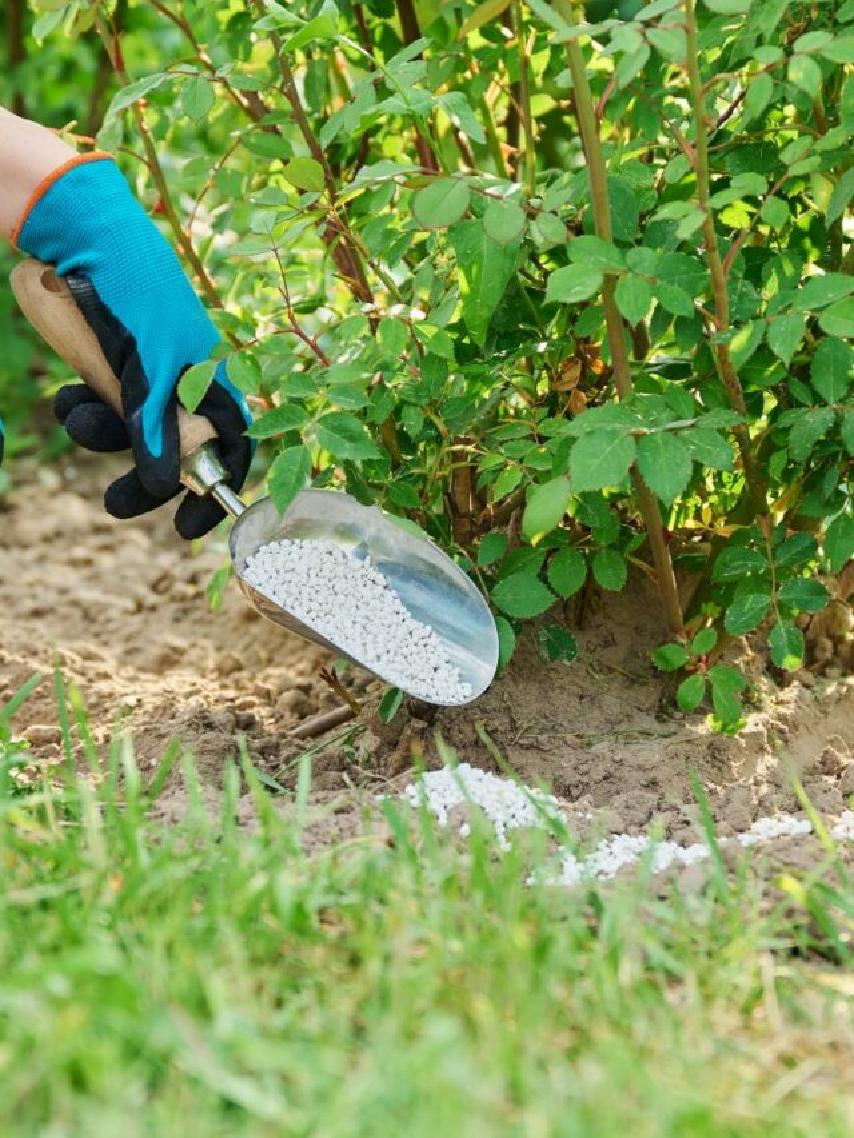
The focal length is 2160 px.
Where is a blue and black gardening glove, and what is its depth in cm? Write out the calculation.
Position in the image: (132, 338)
Edge pixels: (74, 159), (199, 535)
Size in the image = √((199 − 74)² + (535 − 159)²) = 396 px
Actual size ≈ 19.3 cm
Depth = focal length × actual size / size in the image = 2160 × 19.3 / 396 = 105.3 cm
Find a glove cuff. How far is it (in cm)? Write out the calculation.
Position in the image: (50, 183)
Edge pixels: (11, 238), (106, 151)
Size in the image = √((106 − 11)² + (238 − 151)²) = 129 px
Actual size ≈ 6.2 cm
Depth = focal length × actual size / size in the image = 2160 × 6.2 / 129 = 103.8 cm
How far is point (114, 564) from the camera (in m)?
1.455
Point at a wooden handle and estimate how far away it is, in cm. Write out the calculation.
Position in the image: (83, 343)
Edge pixels: (14, 274), (195, 450)
Size in the image = √((195 − 14)² + (450 − 274)²) = 252 px
Actual size ≈ 12.5 cm
Depth = focal length × actual size / size in the image = 2160 × 12.5 / 252 = 107.1 cm
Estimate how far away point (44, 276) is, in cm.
107.0
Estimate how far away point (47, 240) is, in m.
1.059
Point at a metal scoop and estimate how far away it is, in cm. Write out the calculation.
Position in the image: (299, 519)
Edge pixels: (11, 279), (495, 667)
Size in the image = √((495 − 11)² + (667 − 279)²) = 620 px
Actual size ≈ 30.7 cm
Depth = focal length × actual size / size in the image = 2160 × 30.7 / 620 = 107.0 cm
